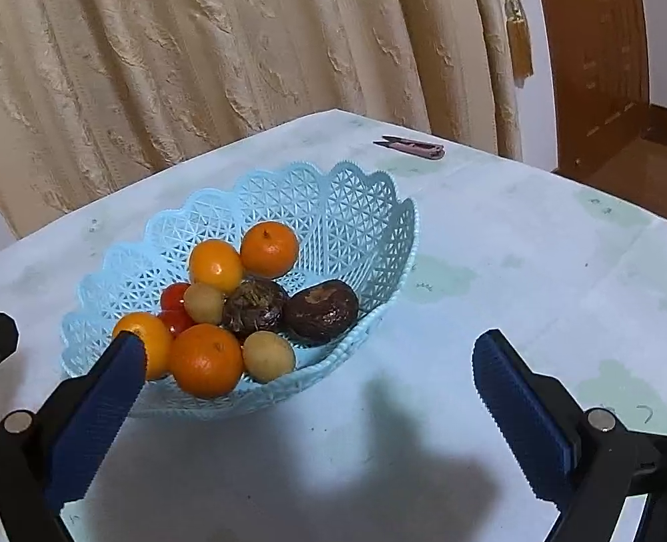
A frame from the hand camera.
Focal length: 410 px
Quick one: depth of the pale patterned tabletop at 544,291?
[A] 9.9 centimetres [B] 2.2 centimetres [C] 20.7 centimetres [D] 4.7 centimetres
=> C
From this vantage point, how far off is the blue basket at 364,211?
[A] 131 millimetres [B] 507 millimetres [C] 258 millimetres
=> C
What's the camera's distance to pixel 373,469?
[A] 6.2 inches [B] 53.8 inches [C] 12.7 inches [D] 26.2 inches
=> A
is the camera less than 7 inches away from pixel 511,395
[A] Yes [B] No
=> A
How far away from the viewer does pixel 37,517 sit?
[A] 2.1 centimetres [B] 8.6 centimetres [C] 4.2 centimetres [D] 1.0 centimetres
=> C
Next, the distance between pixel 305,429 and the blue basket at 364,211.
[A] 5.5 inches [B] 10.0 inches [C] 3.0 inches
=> A
